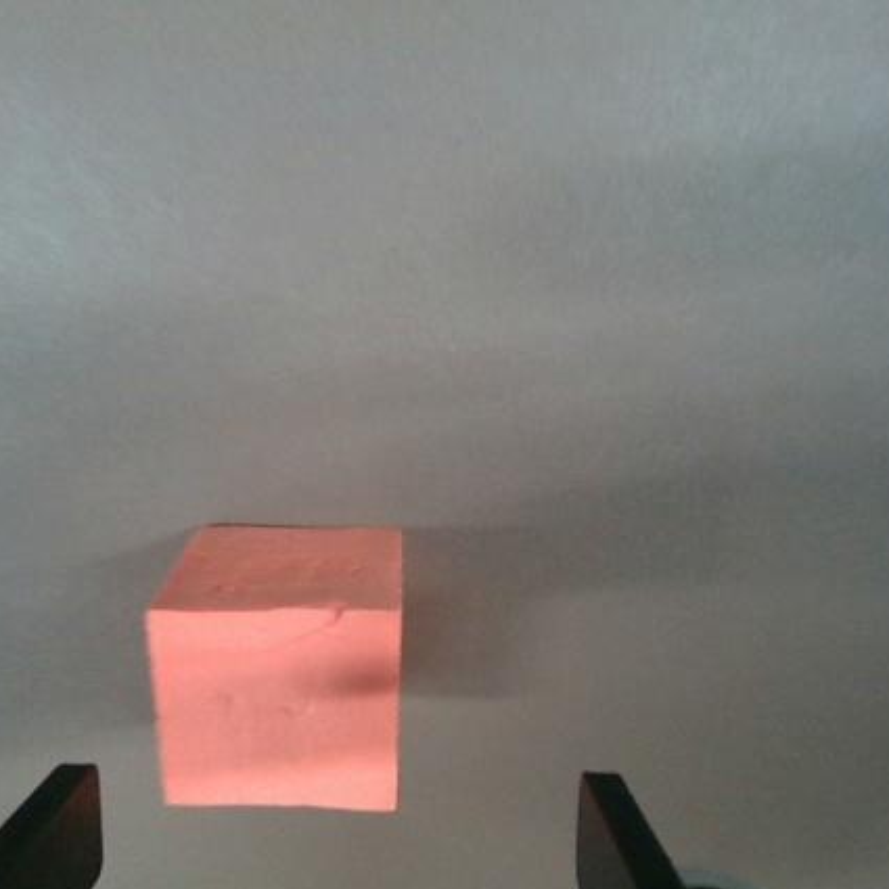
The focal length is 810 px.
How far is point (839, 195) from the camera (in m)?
0.21
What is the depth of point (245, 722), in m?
0.20
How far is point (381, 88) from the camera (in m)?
0.20
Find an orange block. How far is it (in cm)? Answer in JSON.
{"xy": [275, 622], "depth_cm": 19.6}
